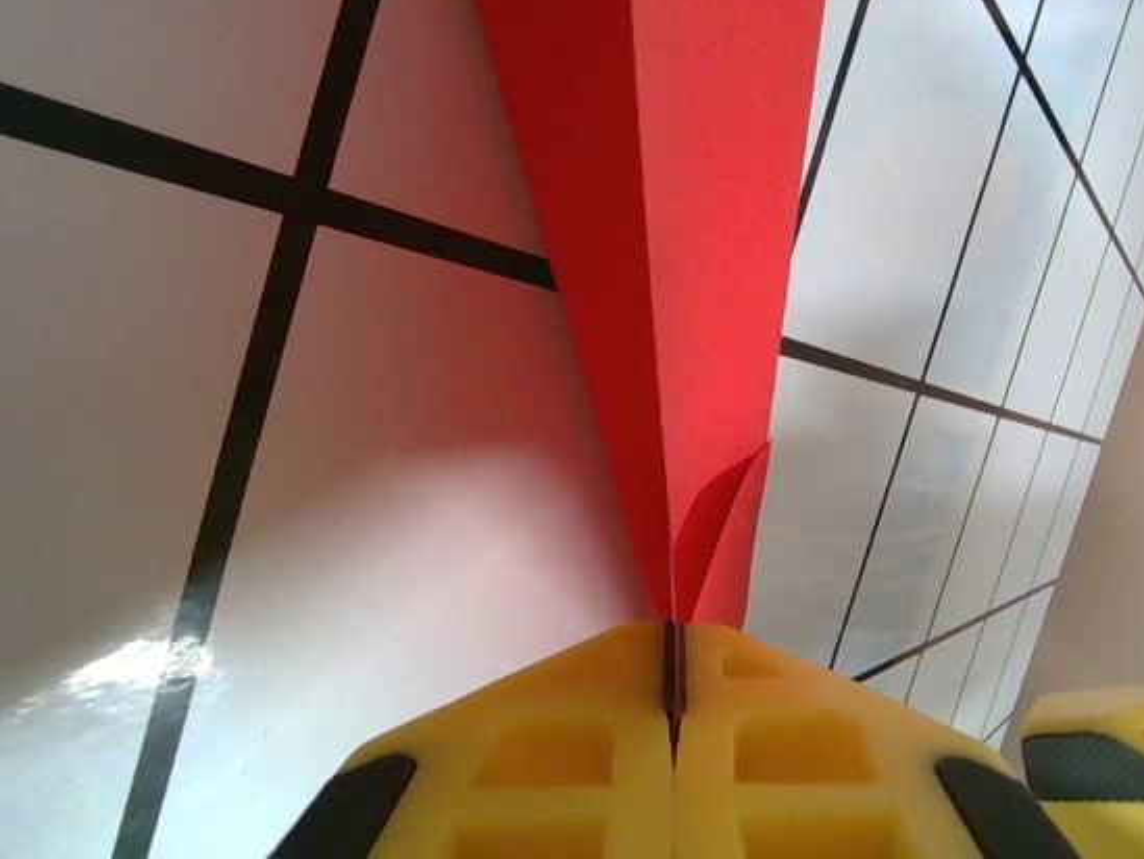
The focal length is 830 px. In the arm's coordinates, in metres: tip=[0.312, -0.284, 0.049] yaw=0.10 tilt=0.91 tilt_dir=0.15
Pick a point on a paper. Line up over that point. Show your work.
Paper: at (667, 172)
Where the gripper would land: (454, 538)
Error right in the picture ≈ 0.031 m
Error up in the picture ≈ 0.048 m
Picture right, in the arm's axes = (cos(yaw), sin(yaw)) = (cos(0.10), sin(0.10)) = (0.995, 0.100)
Picture up, in the arm's axes = (-sin(yaw), cos(yaw)) = (-0.100, 0.995)
Move = error right × picture right + error up × picture up = 0.031 × (0.995, 0.100) + 0.048 × (-0.100, 0.995) = (0.026, 0.051) m
Goal = tip + move = (0.312, -0.284) + (0.026, 0.051) = (0.338, -0.233) m
Distance to move = √(0.026² + 0.051²) = 0.057 m
Lined up before moving (within 0.02 m)? 0.057 ≥ 0.02, so no
